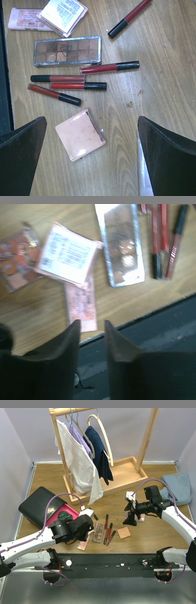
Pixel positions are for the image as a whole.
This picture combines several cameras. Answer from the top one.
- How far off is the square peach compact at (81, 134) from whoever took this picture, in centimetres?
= 26.7
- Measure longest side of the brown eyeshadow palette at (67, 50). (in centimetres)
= 13.0
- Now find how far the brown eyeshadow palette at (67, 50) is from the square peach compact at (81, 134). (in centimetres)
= 15.4
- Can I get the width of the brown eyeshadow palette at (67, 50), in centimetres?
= 5.3
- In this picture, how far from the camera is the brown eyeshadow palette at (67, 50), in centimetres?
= 29.7
